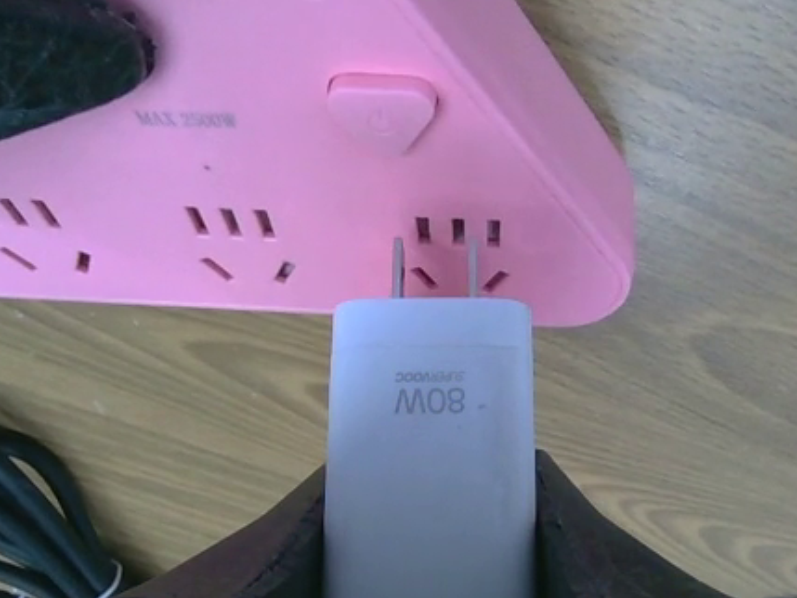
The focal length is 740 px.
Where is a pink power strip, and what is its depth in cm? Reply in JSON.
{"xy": [353, 91], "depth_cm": 10.4}
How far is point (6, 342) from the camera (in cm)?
21.0
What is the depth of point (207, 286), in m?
0.149
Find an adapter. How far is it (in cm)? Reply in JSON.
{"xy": [431, 515], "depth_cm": 10.4}
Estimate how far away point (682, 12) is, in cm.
13.6
